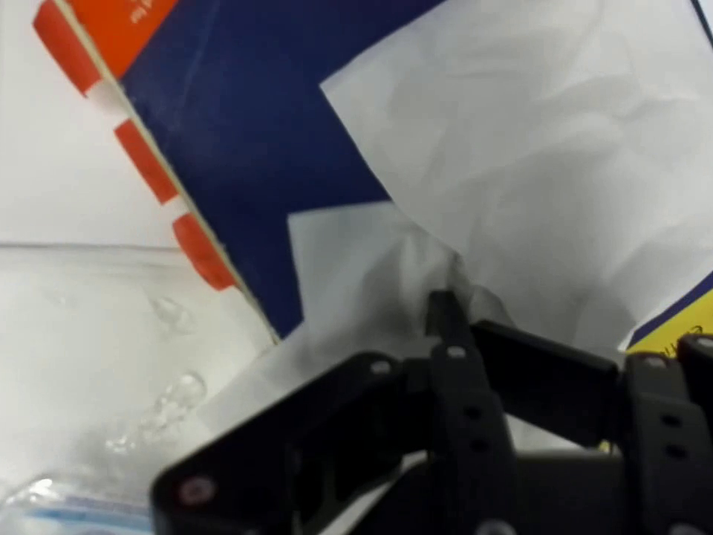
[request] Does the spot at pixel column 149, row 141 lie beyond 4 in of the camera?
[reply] yes
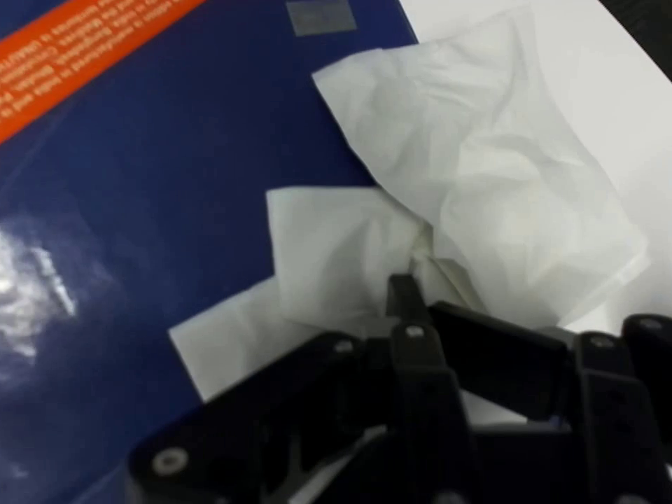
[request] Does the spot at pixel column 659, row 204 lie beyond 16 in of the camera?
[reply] no
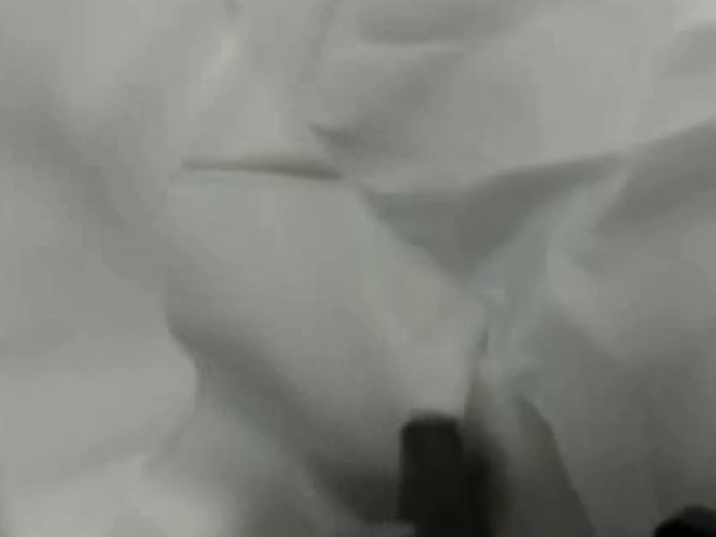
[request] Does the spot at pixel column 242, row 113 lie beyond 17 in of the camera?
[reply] no
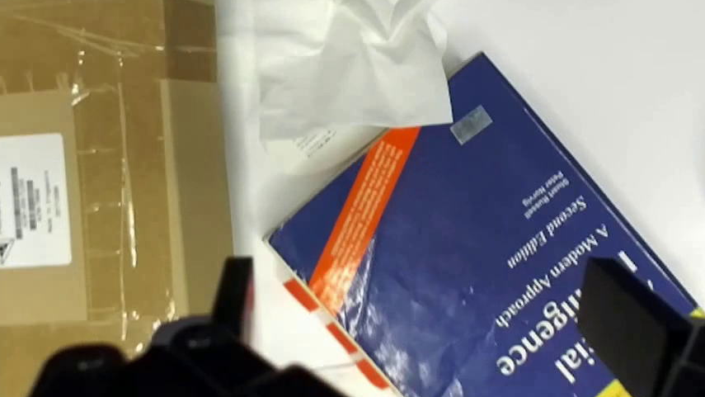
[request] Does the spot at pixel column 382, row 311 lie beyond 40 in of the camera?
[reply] no
